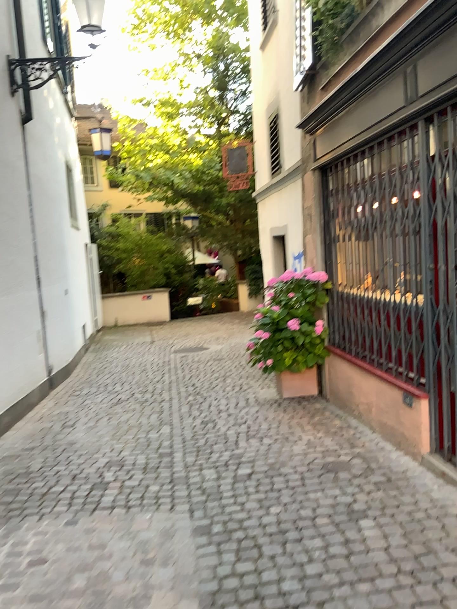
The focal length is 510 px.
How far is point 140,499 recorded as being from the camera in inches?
123

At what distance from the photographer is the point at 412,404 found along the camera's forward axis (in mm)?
3297

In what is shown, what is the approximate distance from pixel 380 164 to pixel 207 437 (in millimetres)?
2523

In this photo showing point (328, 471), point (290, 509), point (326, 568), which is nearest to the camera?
point (326, 568)

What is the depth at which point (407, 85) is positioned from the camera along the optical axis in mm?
3006

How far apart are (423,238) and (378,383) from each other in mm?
1267

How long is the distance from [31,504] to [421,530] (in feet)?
7.41

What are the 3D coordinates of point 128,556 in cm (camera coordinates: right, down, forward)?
(-48, 126, 248)

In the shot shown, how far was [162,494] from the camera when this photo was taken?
10.4 feet

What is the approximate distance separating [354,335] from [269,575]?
2431mm

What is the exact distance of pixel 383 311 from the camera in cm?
371

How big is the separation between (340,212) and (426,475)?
7.43 feet

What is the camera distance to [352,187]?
13.3 feet

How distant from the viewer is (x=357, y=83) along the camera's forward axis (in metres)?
3.48

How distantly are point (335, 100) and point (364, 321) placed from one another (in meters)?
1.74

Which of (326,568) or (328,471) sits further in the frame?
(328,471)

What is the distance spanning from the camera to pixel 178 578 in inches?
90.1

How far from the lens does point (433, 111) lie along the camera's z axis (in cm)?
287

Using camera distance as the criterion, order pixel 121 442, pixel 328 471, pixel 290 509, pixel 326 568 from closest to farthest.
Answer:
pixel 326 568 → pixel 290 509 → pixel 328 471 → pixel 121 442

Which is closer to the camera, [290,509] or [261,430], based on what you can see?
[290,509]

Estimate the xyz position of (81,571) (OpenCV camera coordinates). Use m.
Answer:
(-0.68, 1.27, 2.37)

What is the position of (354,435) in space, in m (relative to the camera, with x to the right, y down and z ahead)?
(0.99, 1.07, 3.94)
